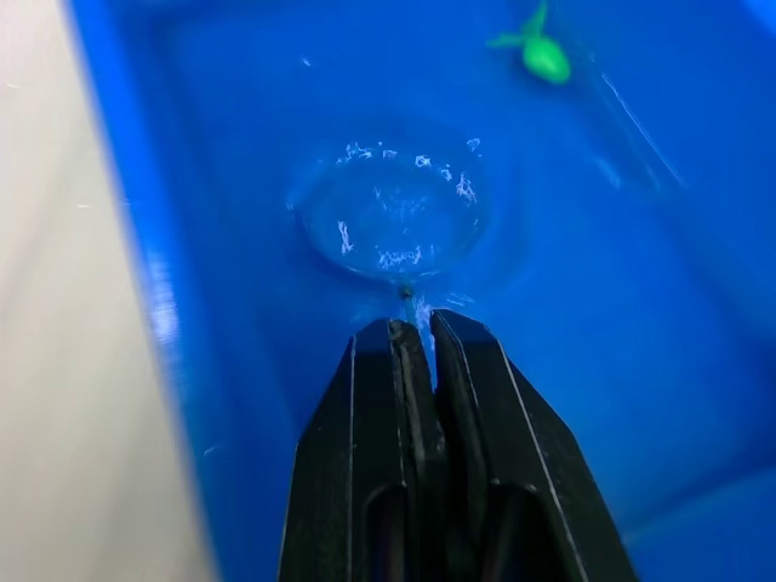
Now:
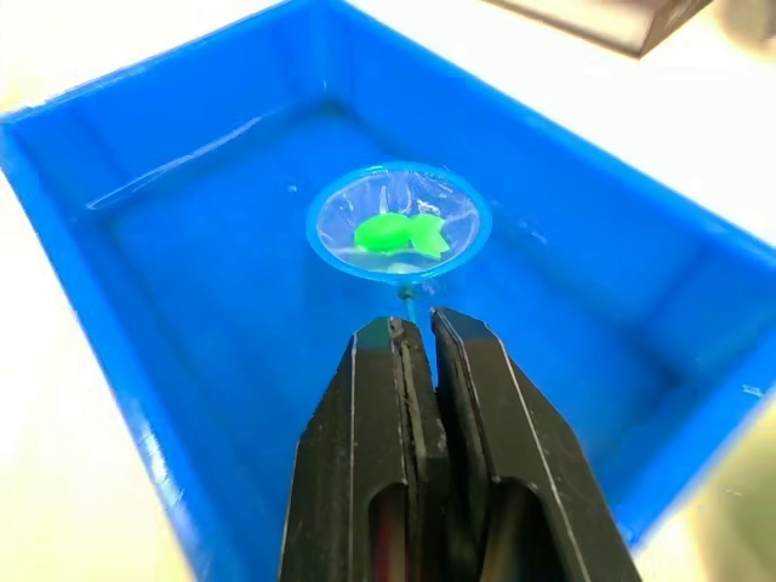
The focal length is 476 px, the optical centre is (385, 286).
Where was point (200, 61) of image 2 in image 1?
out of view
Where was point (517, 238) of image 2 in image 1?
[665, 190]
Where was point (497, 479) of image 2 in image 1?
on the gripper
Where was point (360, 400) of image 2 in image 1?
on the gripper
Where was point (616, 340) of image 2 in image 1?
[755, 360]
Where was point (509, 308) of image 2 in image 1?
[631, 280]
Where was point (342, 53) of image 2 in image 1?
out of view
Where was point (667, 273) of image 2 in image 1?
out of view
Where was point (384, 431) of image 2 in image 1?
on the gripper
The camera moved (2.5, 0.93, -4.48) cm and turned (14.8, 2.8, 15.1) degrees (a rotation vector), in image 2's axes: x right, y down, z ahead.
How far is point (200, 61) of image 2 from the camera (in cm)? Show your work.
In image 1: out of view, so can't triangulate
Depth: about 25.6 cm
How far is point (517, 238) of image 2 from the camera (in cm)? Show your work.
In image 1: (665, 190)
Lens distortion: small
Corrected for the turn = (665, 190) rotated by (-14.8, -2.8, -15.1) degrees = (609, 251)
Shift in x = 609 - 517 = 92 px
Pixels from centre = 609 - 385 = 224 px
Depth = (focal length * move right - pixels from centre * move ahead) / shift = (476 * 2.5 - 224 * (-4.48)) / 92 = (1190 - (-1003.52)) / 92 = 2193.52 / 92 = 23.8 cm
